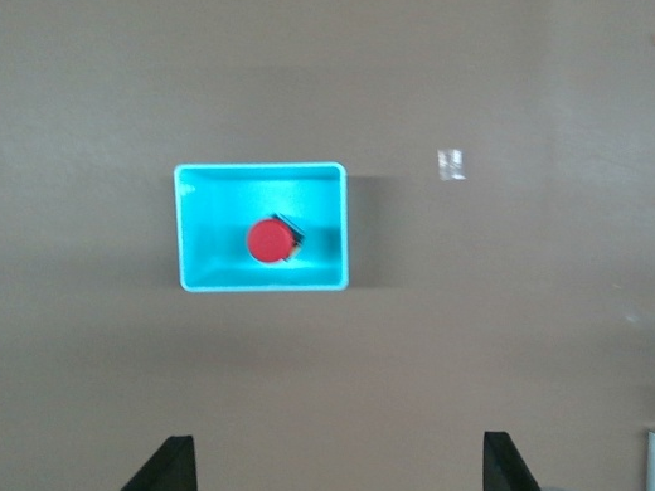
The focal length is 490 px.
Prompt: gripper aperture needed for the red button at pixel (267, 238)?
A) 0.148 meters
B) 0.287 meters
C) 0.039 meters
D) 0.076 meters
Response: C) 0.039 meters

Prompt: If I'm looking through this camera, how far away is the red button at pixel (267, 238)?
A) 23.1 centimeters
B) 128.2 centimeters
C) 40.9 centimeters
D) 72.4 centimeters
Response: C) 40.9 centimeters

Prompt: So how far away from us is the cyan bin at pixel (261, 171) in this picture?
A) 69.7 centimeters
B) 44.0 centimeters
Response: B) 44.0 centimeters

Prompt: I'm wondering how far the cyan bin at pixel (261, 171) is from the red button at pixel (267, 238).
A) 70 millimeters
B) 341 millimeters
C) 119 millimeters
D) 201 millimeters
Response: A) 70 millimeters

